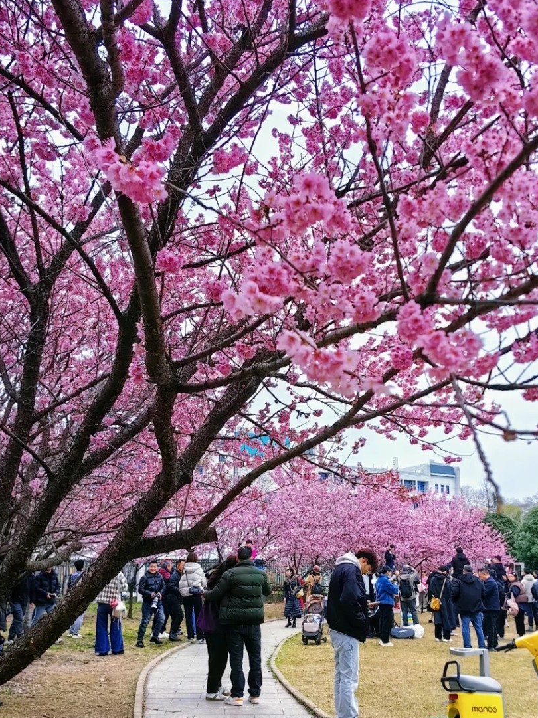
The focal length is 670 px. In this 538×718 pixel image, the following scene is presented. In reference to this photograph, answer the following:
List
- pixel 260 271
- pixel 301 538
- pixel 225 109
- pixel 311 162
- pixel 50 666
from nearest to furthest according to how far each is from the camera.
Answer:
1. pixel 260 271
2. pixel 225 109
3. pixel 311 162
4. pixel 50 666
5. pixel 301 538

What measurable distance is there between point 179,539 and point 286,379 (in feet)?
4.19

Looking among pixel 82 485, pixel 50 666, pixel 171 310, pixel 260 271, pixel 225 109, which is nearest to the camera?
pixel 260 271

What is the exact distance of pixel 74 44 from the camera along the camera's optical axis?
3.06 meters

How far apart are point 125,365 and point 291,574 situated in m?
18.6

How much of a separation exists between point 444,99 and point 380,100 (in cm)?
227

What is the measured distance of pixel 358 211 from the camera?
4984 mm

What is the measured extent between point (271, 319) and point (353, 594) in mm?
2885

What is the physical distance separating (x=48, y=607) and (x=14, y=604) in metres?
0.98

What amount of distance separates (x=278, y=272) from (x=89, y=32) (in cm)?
146

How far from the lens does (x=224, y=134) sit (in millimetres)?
4519

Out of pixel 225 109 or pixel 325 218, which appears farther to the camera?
pixel 225 109

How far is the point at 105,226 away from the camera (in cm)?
822

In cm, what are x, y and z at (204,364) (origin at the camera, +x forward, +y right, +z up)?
(545, -52, -5)

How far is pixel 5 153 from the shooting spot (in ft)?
20.6

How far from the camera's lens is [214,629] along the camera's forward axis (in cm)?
731

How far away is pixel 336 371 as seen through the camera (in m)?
2.58

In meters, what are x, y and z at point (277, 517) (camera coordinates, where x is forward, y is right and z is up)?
(24.46, 0.31, -5.84)

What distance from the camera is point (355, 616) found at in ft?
19.5

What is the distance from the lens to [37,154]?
601 cm

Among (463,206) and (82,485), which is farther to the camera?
(82,485)

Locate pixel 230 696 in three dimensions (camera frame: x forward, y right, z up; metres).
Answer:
(7.37, -0.43, -3.77)

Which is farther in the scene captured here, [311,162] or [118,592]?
[118,592]
